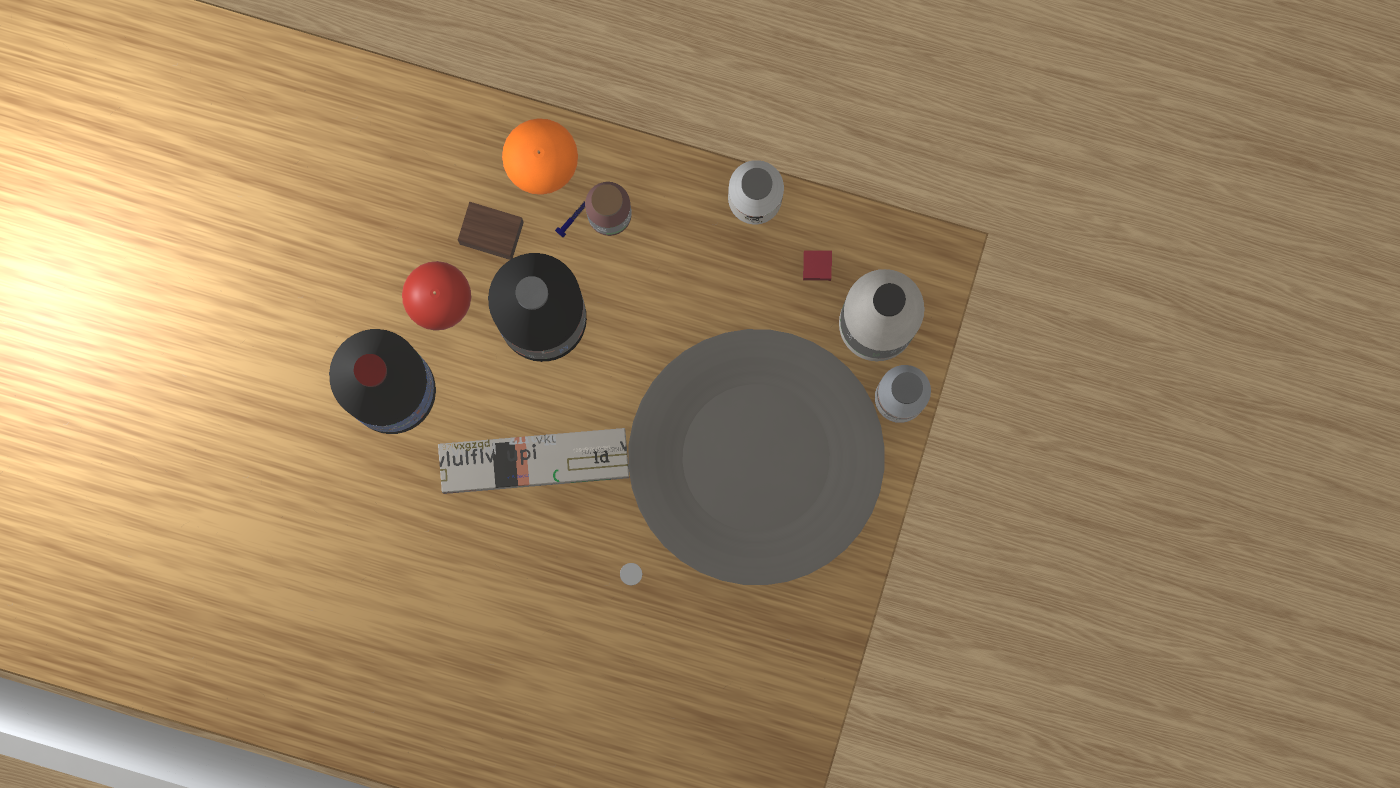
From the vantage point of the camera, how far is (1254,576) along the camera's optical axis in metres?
5.458

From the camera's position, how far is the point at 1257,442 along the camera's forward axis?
5.467m

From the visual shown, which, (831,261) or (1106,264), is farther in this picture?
(1106,264)

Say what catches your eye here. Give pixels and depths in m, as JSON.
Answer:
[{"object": "bottle", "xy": [382, 381], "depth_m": 4.301}]

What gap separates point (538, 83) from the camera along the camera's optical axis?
5.492 metres

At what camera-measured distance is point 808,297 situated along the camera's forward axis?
4.606m

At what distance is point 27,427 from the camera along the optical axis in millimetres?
4598

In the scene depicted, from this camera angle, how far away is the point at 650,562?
4590 millimetres

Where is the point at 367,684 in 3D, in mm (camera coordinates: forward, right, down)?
(4583, -330, 288)

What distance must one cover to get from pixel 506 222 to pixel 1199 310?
1.207 meters

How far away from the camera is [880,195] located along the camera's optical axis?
215.92 inches

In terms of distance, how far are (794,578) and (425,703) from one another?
387mm

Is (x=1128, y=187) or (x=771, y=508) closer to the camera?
(x=771, y=508)

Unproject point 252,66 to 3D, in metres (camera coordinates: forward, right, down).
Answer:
(4.620, -0.447, -0.327)

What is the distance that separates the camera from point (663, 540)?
179.89 inches

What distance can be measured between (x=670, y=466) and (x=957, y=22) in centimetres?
109.7

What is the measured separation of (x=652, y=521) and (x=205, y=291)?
0.502 meters
